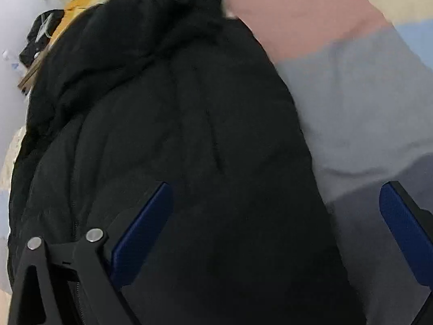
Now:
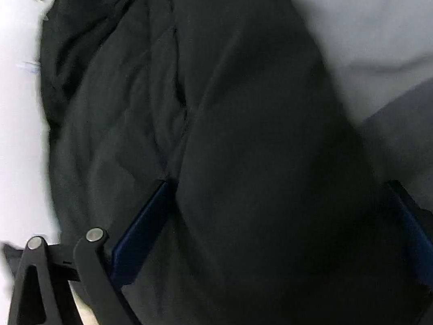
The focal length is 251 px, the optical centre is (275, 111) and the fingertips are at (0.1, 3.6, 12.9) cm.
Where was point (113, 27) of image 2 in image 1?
[129, 79]
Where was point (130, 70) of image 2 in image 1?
[159, 132]
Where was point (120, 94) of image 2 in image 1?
[148, 145]
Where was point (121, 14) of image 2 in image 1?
[140, 71]
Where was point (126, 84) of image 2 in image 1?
[157, 140]
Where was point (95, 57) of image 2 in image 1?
[106, 98]
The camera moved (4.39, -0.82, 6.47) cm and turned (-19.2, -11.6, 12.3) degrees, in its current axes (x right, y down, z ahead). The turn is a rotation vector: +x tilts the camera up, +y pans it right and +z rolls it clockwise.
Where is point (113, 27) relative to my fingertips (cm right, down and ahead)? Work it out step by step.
Same point in image 1: (129, 79)
Lens distortion: too large to triangulate
Depth: about 24.0 cm
Right of the camera: about -19.2 cm
Down from the camera: about -9.9 cm
From the fingertips = (right, down, depth) - fingertips = (-19.2, -9.9, 24.0) - (0.1, 3.6, 12.9) = (-19.3, -13.5, 11.1) cm
Between the fingers? no
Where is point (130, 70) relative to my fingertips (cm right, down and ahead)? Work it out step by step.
Same point in image 1: (159, 132)
Lens distortion: too large to triangulate
Depth: about 16.5 cm
Right of the camera: about -11.0 cm
Down from the camera: about -3.0 cm
From the fingertips = (right, down, depth) - fingertips = (-11.0, -3.0, 16.5) - (0.1, 3.6, 12.9) = (-11.1, -6.6, 3.6) cm
Between the fingers? no
